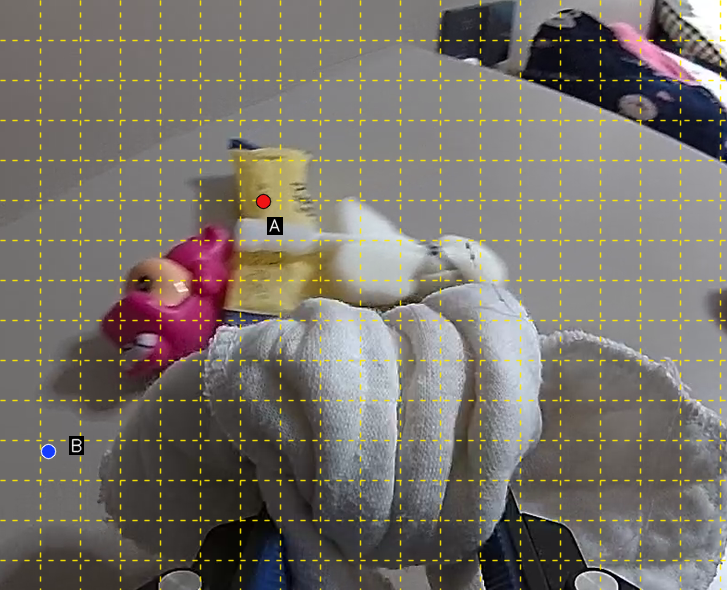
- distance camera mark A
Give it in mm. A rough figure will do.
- Around 254 millimeters.
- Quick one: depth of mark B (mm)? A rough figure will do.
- Around 178 millimeters.
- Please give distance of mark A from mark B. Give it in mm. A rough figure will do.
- The distance is about 141 millimeters.
